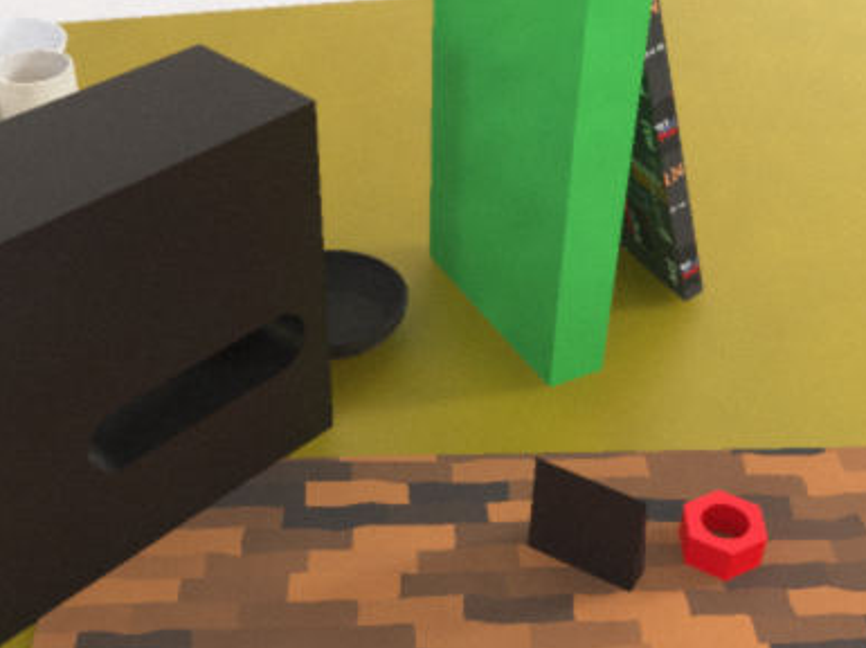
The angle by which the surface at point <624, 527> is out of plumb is 0 deg.
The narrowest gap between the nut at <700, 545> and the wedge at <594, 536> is 2 cm.
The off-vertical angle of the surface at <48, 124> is 90 deg.
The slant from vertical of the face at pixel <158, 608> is 90 deg.
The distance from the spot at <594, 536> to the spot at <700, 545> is 5 cm.
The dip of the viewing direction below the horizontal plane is 37 deg.
